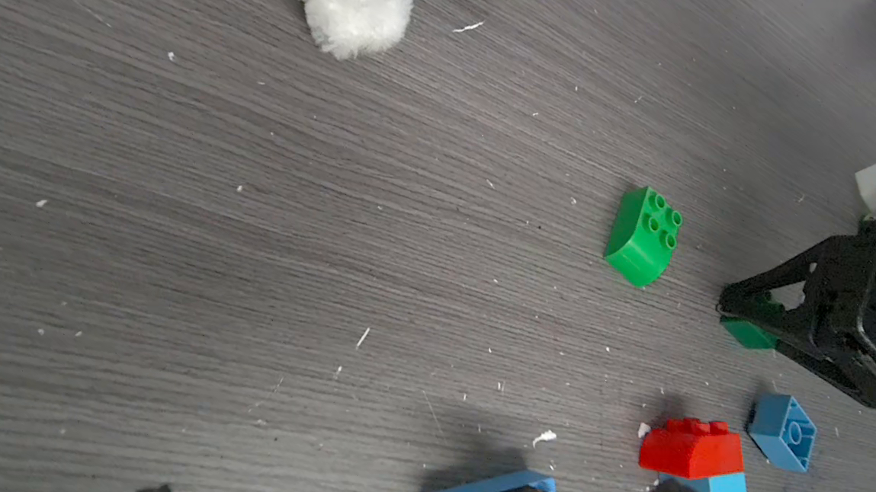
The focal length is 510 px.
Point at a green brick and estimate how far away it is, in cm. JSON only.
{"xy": [647, 222], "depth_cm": 30.1}
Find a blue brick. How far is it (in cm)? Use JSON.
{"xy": [784, 432], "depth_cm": 33.0}
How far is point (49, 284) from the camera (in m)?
0.178
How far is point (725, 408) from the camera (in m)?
0.336
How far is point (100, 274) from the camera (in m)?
0.186
